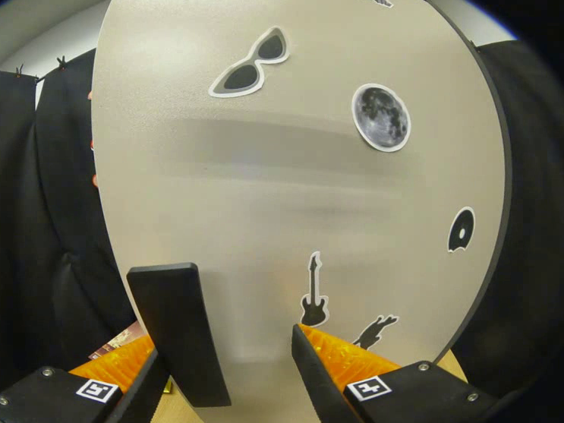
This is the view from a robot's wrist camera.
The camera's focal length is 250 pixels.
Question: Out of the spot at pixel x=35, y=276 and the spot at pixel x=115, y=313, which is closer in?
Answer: The spot at pixel x=35, y=276 is nearer the lens.

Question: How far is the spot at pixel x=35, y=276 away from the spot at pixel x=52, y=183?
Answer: Around 16.3 inches.

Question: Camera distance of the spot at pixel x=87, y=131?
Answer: The depth is 25.2 inches.

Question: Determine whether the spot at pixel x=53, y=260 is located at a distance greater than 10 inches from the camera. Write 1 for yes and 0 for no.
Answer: 1

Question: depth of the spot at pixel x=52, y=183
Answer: Around 24.4 inches.

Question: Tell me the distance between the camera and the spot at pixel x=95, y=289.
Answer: 27.2 inches, roughly.

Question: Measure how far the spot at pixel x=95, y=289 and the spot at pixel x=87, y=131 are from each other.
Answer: ~26.9 inches

